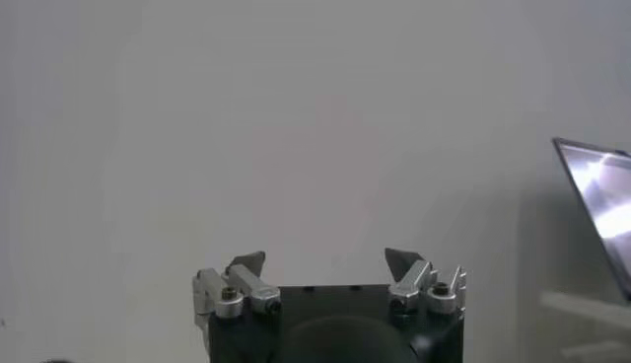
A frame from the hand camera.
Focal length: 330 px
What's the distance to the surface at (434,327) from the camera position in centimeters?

approx. 13.2 centimeters

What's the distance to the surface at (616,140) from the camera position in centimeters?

approx. 61.5 centimeters

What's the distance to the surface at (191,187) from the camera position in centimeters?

approx. 45.0 centimeters

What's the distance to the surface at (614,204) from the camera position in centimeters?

approx. 47.0 centimeters

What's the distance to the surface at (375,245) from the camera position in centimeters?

approx. 49.5 centimeters

